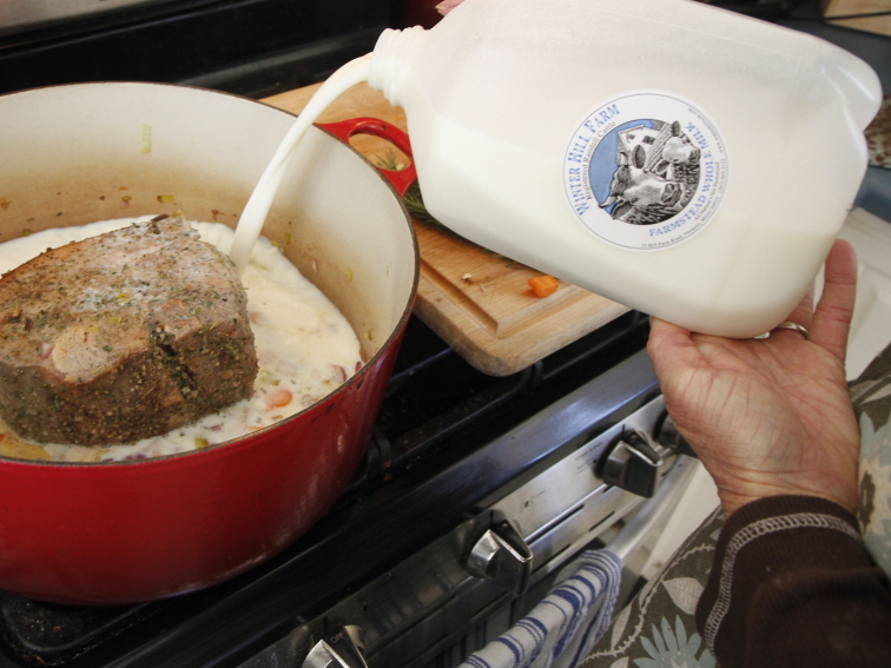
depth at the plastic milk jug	452 millimeters
